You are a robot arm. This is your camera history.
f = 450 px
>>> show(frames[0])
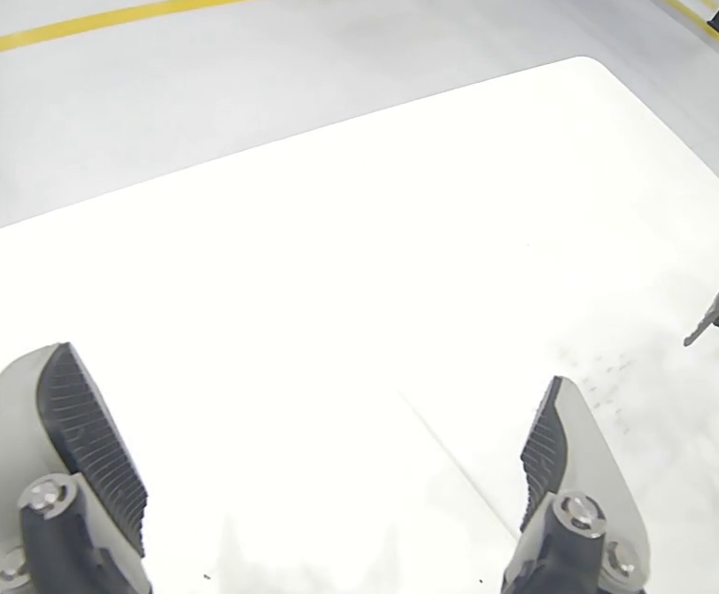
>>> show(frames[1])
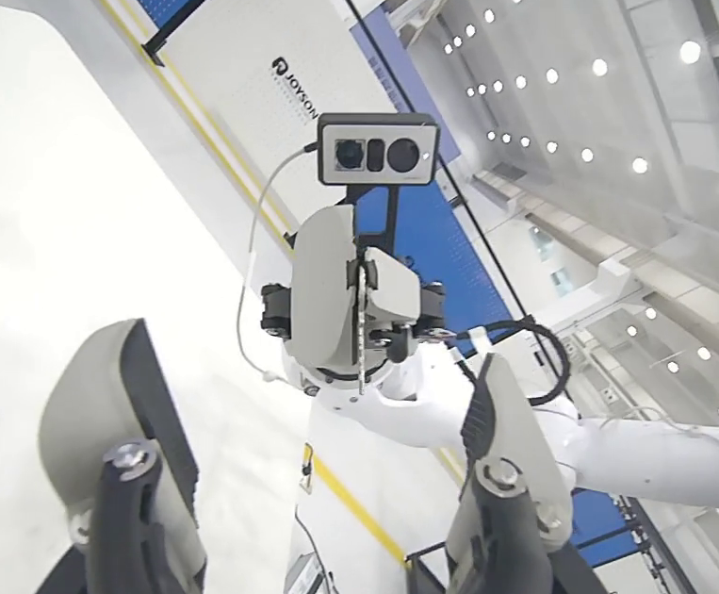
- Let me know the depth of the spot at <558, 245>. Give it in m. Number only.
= 7.2
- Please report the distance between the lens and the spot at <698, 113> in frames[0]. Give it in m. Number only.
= 2.1
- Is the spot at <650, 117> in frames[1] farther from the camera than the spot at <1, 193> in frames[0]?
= yes
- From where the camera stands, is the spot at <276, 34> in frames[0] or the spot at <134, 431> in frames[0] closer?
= spot at <134, 431> in frames[0]
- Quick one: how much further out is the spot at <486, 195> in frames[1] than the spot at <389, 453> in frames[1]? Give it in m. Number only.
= 5.1
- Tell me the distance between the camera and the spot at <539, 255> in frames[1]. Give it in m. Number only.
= 7.2
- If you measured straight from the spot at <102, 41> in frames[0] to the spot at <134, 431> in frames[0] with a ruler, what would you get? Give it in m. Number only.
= 1.9
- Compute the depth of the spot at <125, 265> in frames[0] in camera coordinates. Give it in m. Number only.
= 0.4
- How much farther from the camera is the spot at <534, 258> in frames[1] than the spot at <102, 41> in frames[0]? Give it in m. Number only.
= 5.6
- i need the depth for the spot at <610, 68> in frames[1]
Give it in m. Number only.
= 6.0
